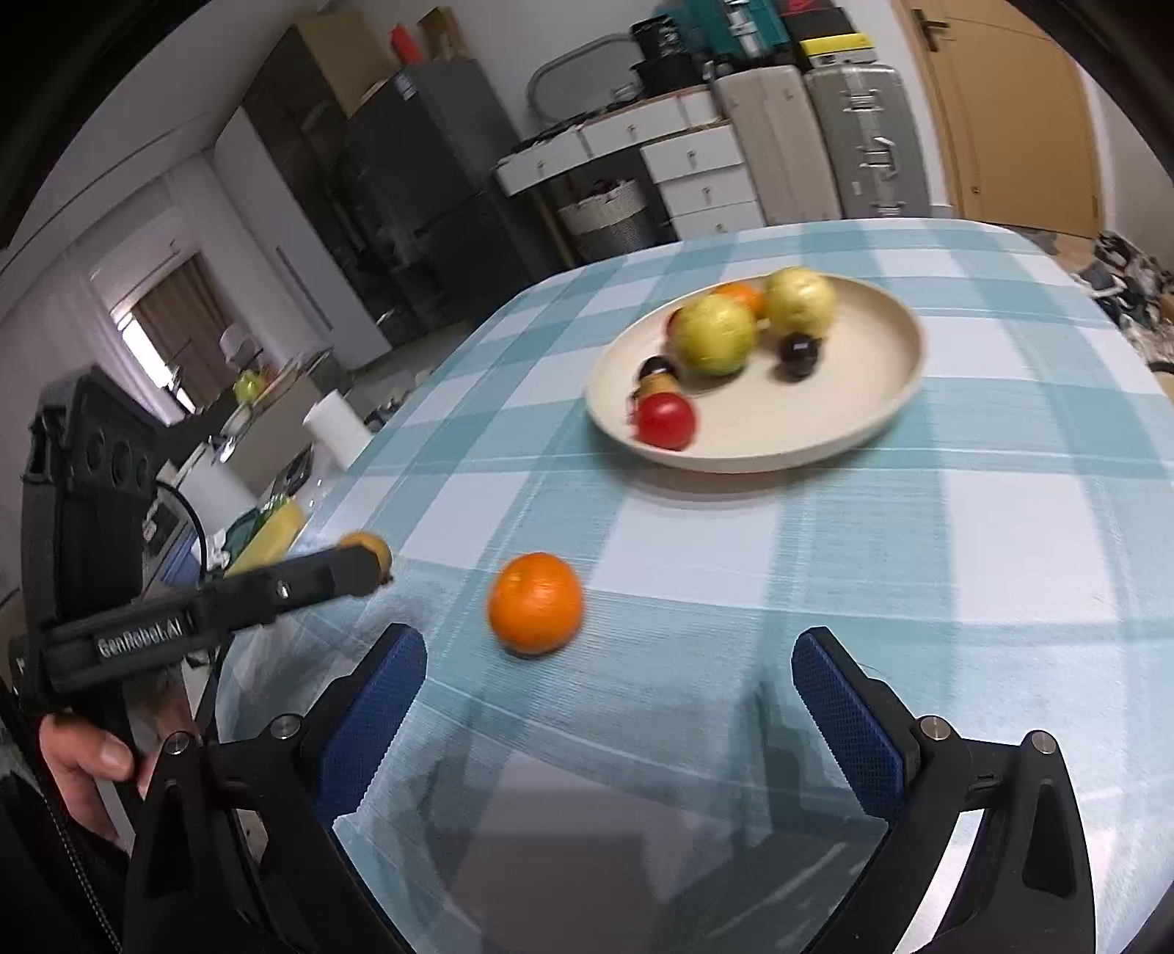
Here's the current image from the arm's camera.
### Could you tell me the width of the orange at (536,597), in cm? Round it. Number only.
4

### Which is nearer to the camera, would you say: the plate at (760,422) or the orange at (536,597)?
orange

